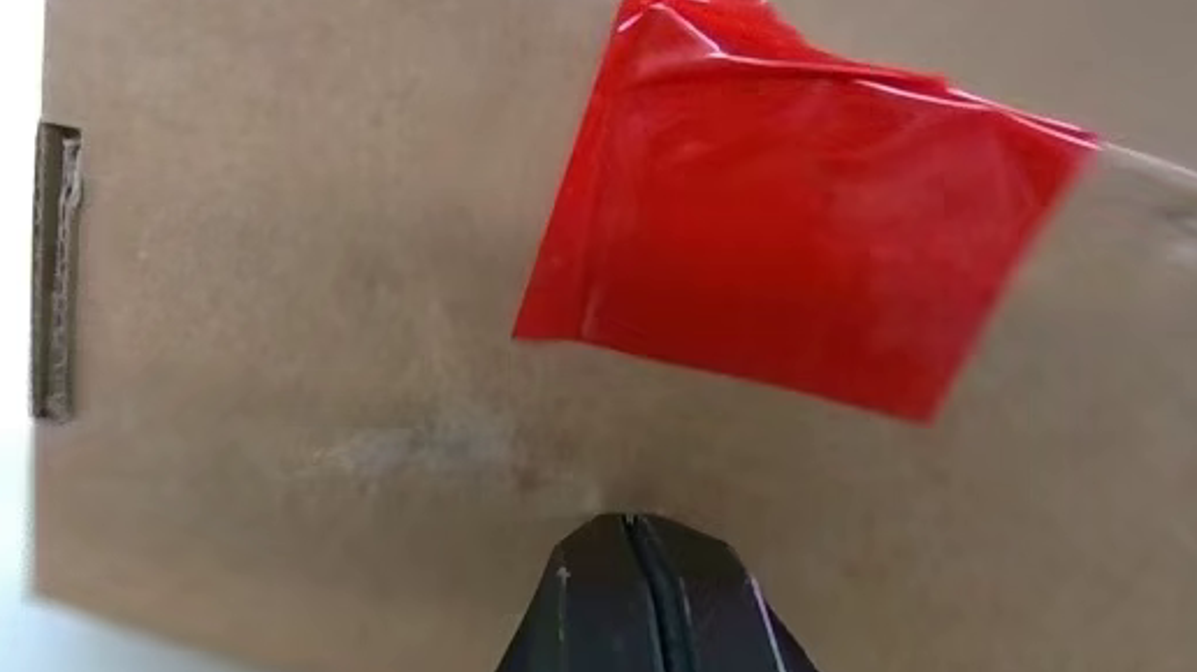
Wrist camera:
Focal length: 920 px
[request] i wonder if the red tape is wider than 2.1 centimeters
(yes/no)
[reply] Yes.
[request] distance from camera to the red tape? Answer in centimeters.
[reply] 8.1 centimeters.
